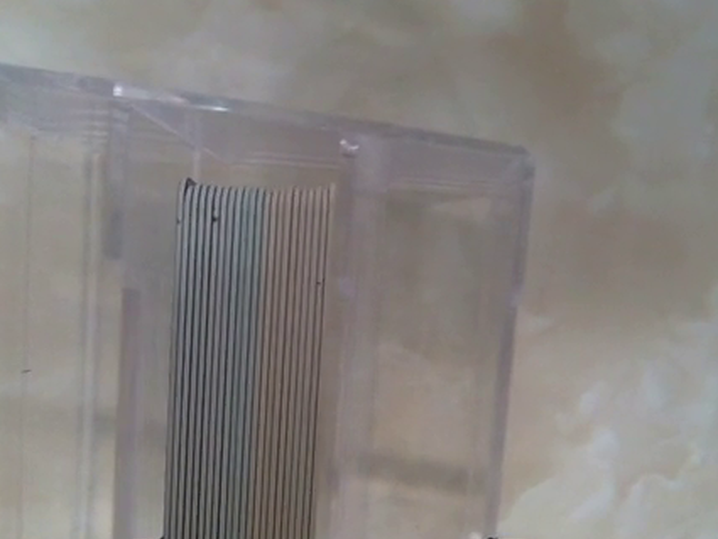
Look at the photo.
Input: Quick one: depth of the cards @ 254,418, in mm? Digits only.
Output: 81
Input: In this image, is the spot at pixel 499,450 over 310 mm away from the camera? True or false?
Output: False.
Input: What's the depth of the spot at pixel 90,283 in this frame, in mm? Digits only.
Output: 141
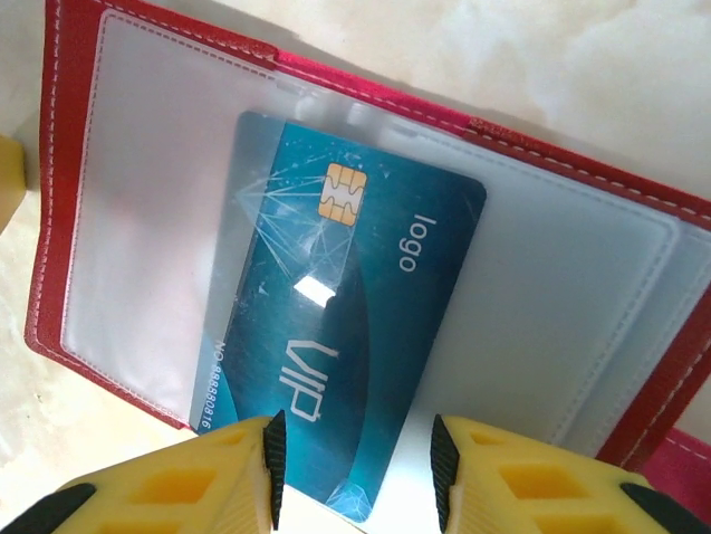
Input: Quick one: depth of the teal VIP card @ 334,323, in mm? Digits only.
Output: 103
Input: In this image, is the red wallet @ 68,133 over 85 mm away from the camera? True or false?
Output: True.
Input: What's the depth of the spot at pixel 368,485 in this frame, in mm? Digits only.
Output: 112
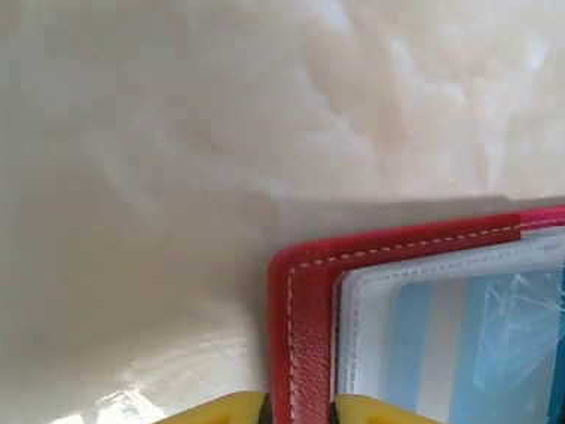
Input: Quick one: depth of the wallet @ 304,338, in mm? Digits only.
Output: 113
Input: In this image, is the spot at pixel 550,18 over 200 mm away from the camera? True or false?
Output: False.
Input: What's the depth of the spot at pixel 305,342 in this frame, in mm? Digits only.
Output: 113
